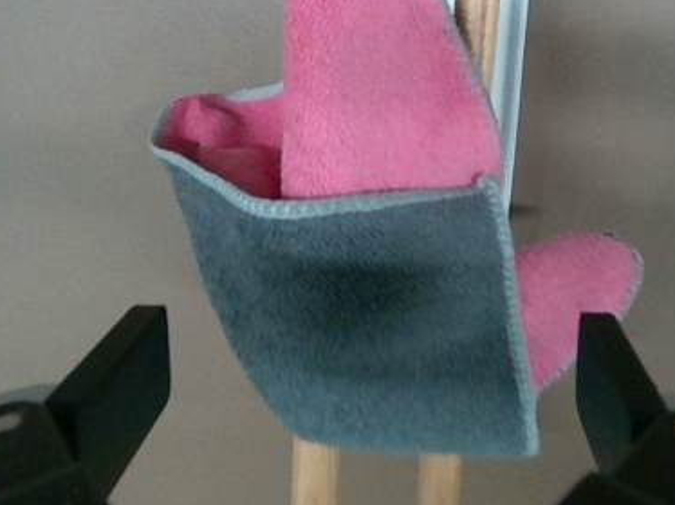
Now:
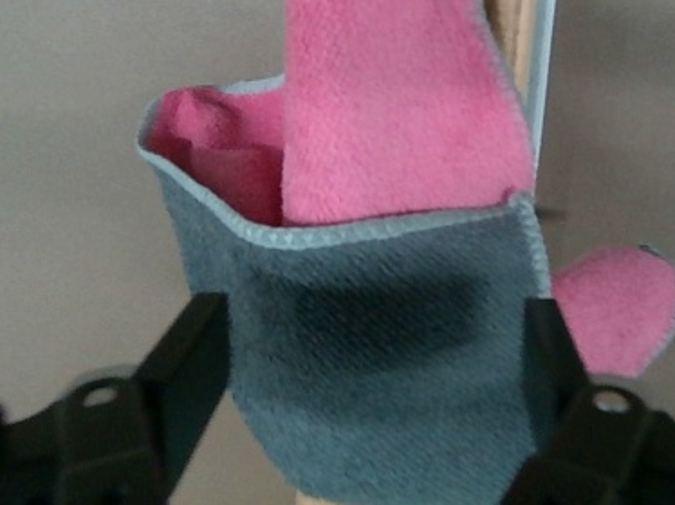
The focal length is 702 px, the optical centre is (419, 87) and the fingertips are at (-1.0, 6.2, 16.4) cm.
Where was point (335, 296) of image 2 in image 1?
[326, 258]
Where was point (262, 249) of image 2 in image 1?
[264, 220]
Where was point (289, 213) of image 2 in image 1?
[287, 190]
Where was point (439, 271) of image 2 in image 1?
[415, 239]
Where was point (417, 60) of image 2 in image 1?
[396, 59]
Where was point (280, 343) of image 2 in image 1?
[279, 301]
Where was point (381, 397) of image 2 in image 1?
[366, 348]
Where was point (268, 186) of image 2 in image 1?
[267, 177]
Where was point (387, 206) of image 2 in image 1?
[370, 184]
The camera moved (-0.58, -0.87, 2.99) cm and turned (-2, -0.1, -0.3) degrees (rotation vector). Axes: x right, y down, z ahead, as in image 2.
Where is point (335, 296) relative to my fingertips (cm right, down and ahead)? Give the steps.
Same point in image 1: (326, 258)
Lens distortion: small
With the camera's turn undone = (326, 258) rotated by (2, 0.1, 0.3) degrees = (327, 232)
Disparity in y = 232 - 296 = -64 px
Pixels from centre = 232 - 87 = 145 px
Depth = (focal length * move down - pixels from centre * move ahead) / disparity = (702 * (-0.87) - 145 * 2.99) / (-64) = (-610.74 - 433.55) / (-64) = -1044.29 / (-64) = 16.3 cm
Right of the camera = (x - centre x) * depth / focal length = (335 - 419) * 16.3 / 702 = -2.0 cm
Down from the camera = (y - centre y) * depth / focal length = (296 - 87) * 16.3 / 702 = 4.9 cm
From the fingertips = (right, down, depth) - fingertips = (-2.0, 4.9, 16.3) - (-1.0, 6.2, 16.4) = (-1.0, -1.3, -0.1) cm
Between the fingers? maybe
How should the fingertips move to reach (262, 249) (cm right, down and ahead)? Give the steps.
Same point in image 1: (264, 220)
Lens distortion: small
With the camera's turn undone = (264, 220) rotated by (2, 0.1, 0.3) degrees = (266, 194)
Disparity in y = 194 - 249 = -55 px
Pixels from centre = 194 - 87 = 107 px
Depth = (focal length * move down - pixels from centre * move ahead) / disparity = (702 * (-0.87) - 107 * 2.99) / (-55) = (-610.74 - 319.93) / (-55) = -930.67 / (-55) = 16.9 cm
Right of the camera = (x - centre x) * depth / focal length = (262 - 419) * 16.9 / 702 = -3.8 cm
Down from the camera = (y - centre y) * depth / focal length = (249 - 87) * 16.9 / 702 = 3.9 cm
From the fingertips = (right, down, depth) - fingertips = (-3.8, 3.9, 16.9) - (-1.0, 6.2, 16.4) = (-2.8, -2.3, 0.5) cm
Between the fingers? no
